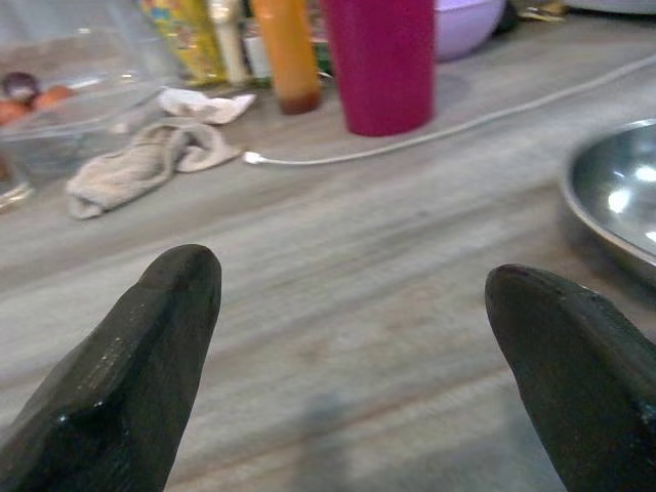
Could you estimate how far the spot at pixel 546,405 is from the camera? 7.7 cm
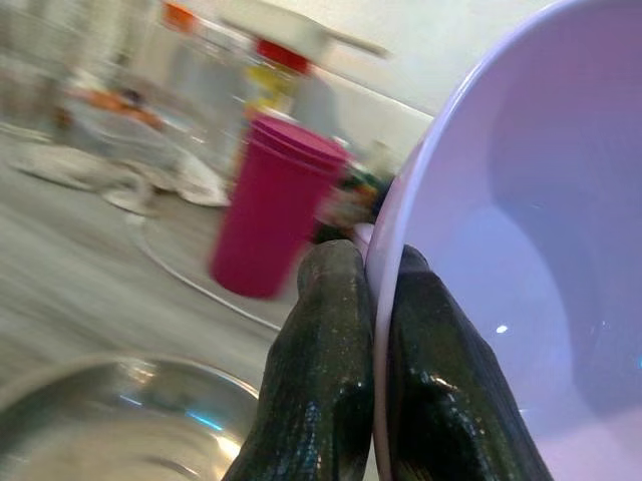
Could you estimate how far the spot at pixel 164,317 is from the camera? 31.3 cm
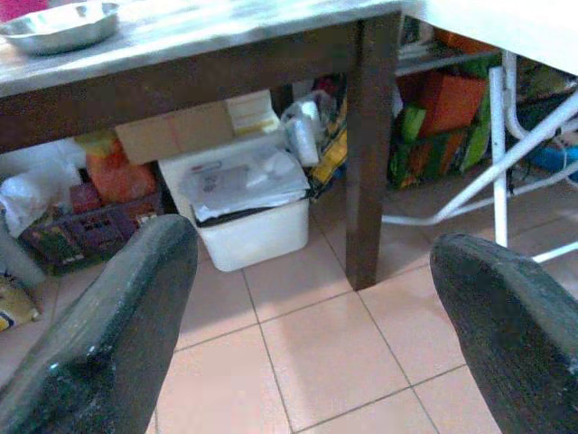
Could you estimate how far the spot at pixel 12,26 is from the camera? 47.7 cm
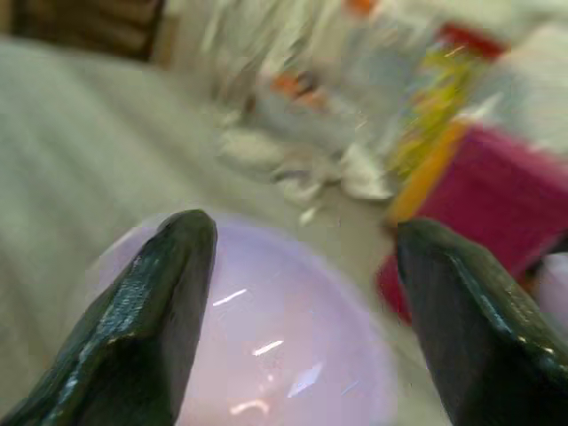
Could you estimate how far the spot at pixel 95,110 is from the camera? 42.0 cm
